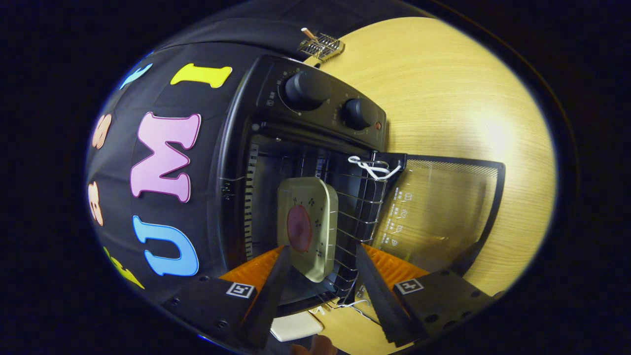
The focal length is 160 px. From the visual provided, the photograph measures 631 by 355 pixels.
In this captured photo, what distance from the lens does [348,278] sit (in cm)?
18.7

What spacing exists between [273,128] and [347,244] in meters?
0.180

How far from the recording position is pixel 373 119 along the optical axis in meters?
0.147

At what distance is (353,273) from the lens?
0.601 ft

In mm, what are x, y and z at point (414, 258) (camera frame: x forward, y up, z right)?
(162, -110, 123)

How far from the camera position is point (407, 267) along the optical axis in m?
0.091

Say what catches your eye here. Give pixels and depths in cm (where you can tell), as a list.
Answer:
- table [443, 88]
- black toaster oven [315, 106]: 11.2 cm
- wire rack [362, 207]
- small wire grill [320, 46]
- pale rounded-square plate [320, 202]: 17.4 cm

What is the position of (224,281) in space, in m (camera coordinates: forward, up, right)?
(0.064, -0.065, -0.055)

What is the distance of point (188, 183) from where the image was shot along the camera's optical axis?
0.438m

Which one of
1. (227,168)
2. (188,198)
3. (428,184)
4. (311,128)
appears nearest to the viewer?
(227,168)

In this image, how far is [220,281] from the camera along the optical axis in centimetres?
6.3

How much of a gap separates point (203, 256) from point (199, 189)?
0.315 m

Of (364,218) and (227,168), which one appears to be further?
(364,218)

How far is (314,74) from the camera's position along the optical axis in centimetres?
10.1

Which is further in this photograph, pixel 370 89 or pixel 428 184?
pixel 370 89

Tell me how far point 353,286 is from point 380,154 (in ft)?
0.695

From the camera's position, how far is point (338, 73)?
305 mm

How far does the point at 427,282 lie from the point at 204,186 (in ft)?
2.100
